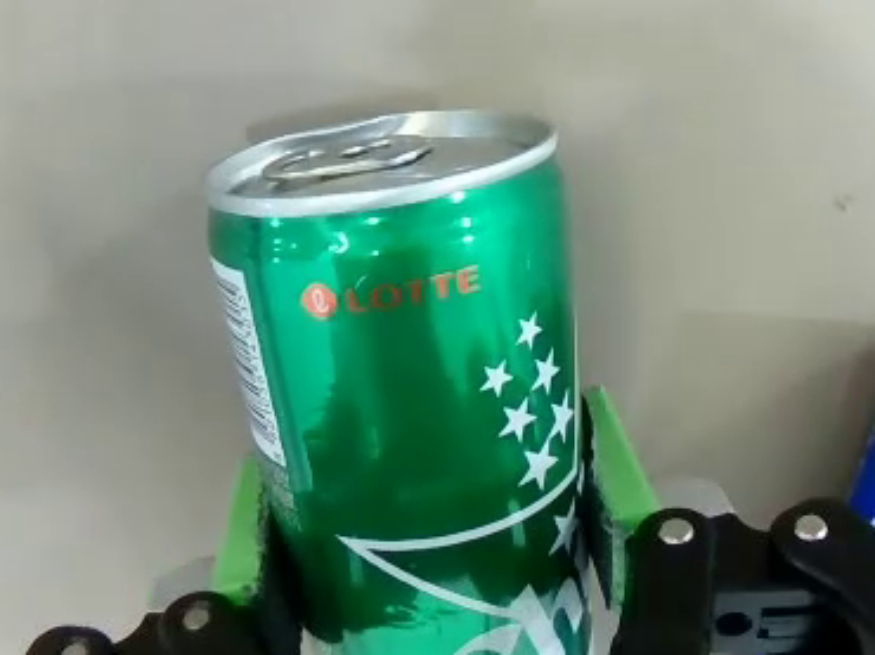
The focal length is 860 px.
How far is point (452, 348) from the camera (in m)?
0.107
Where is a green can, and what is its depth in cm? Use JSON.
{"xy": [386, 249], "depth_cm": 10.3}
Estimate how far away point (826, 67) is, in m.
0.140
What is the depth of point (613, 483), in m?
0.119
